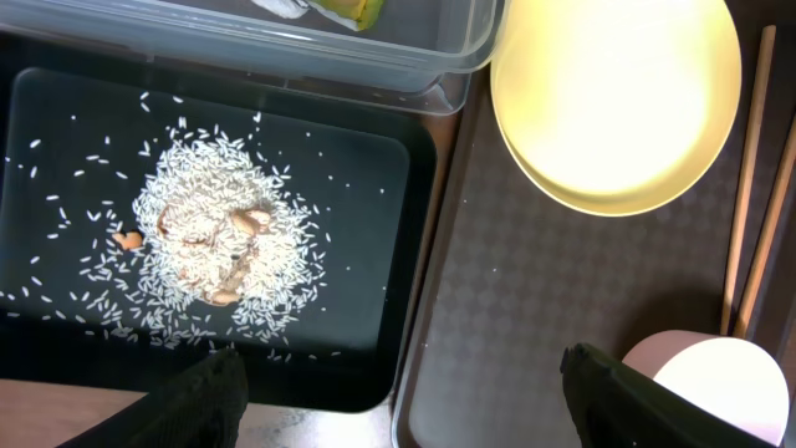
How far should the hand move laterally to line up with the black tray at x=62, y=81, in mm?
For the black tray at x=62, y=81: 207 mm to the left.
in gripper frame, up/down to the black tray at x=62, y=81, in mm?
A correction of 43 mm up.
